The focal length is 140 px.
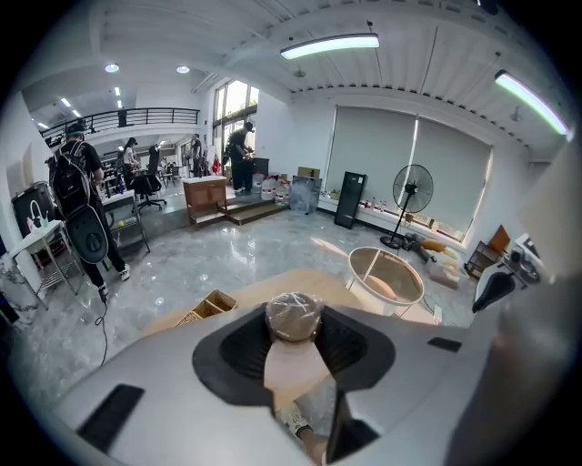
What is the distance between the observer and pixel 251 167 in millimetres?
3306

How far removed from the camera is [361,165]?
2757 millimetres

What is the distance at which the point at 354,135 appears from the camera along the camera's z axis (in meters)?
2.596

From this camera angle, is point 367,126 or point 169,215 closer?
point 169,215

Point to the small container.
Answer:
[294,321]

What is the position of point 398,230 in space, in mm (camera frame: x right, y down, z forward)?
(2348, -65, 2557)

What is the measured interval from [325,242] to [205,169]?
666.1 cm

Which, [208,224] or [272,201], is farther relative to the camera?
[272,201]

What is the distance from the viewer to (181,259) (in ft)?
4.592

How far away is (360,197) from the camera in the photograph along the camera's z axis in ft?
7.840

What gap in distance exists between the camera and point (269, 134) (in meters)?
3.577

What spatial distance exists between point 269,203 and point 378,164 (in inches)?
105.38

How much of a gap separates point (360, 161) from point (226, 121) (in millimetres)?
5930

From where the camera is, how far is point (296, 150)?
3.357 meters

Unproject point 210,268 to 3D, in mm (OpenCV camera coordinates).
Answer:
(-898, 392, 1364)

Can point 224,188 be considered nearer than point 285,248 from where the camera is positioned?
No

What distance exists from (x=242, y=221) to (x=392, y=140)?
3531mm

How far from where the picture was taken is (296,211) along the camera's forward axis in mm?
3281
